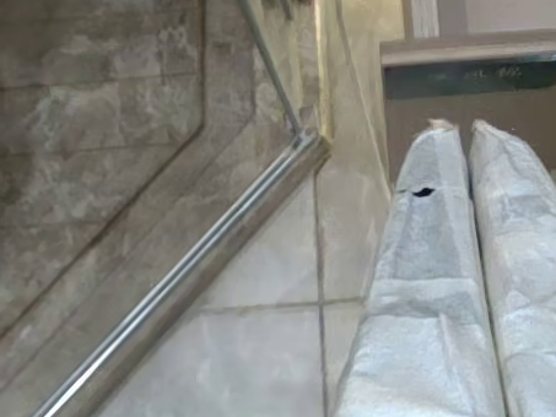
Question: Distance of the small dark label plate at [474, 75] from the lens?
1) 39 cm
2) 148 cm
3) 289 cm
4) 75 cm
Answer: 1)

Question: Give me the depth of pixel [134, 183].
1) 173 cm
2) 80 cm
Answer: 2)

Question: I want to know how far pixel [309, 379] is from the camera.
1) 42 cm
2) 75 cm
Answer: 2)

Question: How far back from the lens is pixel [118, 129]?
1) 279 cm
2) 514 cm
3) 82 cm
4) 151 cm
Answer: 3)

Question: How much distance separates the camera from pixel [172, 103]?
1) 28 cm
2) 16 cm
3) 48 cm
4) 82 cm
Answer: 4)

